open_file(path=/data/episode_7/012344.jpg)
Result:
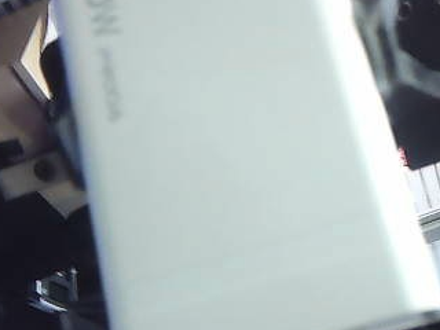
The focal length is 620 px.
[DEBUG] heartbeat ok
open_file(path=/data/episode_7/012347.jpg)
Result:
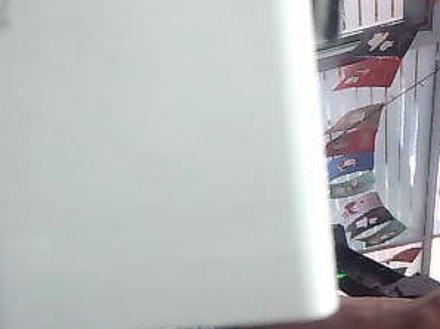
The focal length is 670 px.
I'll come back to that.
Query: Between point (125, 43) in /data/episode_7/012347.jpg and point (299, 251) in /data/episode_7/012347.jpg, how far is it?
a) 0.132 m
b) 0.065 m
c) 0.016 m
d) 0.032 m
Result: d
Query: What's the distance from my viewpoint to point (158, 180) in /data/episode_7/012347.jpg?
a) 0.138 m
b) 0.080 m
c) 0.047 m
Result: b
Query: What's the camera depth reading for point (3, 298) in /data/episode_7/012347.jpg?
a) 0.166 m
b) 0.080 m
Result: b
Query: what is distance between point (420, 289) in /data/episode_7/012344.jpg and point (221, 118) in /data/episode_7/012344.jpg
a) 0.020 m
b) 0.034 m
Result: b
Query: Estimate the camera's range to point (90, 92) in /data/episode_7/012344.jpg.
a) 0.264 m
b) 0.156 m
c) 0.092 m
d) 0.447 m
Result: c
